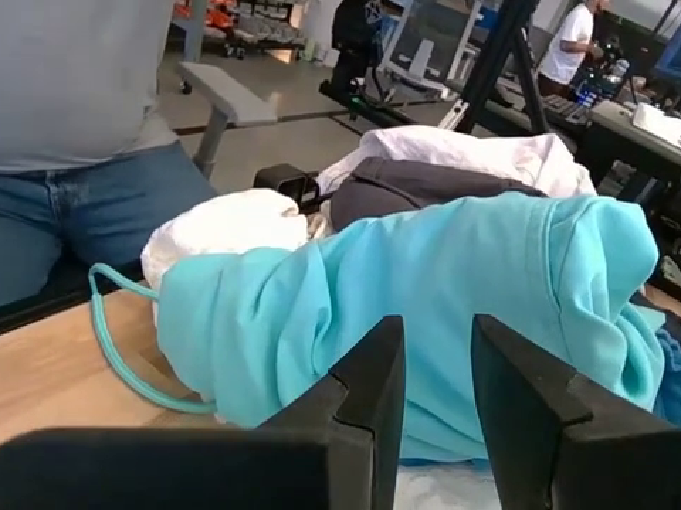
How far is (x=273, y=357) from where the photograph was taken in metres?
0.239

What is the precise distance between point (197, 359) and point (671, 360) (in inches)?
11.67

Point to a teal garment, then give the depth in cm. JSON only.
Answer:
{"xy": [413, 296], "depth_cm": 20.4}

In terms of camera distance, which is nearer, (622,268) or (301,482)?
(301,482)

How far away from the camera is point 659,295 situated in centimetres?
62.6

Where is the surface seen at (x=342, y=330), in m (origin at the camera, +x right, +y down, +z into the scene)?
(0.002, 0.038, 0.229)

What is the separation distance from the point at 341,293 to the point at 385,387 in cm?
16.6

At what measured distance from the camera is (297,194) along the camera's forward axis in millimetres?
453

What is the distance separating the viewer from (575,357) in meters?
0.161

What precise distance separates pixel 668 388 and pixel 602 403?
31.2 centimetres

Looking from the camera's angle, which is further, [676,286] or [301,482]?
[676,286]

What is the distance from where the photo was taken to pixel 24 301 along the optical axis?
0.312m

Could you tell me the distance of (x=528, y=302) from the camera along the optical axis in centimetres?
16.9

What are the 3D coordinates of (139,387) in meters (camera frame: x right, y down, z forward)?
(-0.114, 0.076, 0.275)

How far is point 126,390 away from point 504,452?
0.250 meters

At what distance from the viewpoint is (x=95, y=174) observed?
70.6 centimetres

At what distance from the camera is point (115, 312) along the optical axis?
0.318 m

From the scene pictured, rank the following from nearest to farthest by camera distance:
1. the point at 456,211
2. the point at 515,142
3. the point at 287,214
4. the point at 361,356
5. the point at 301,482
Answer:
1. the point at 301,482
2. the point at 361,356
3. the point at 456,211
4. the point at 287,214
5. the point at 515,142
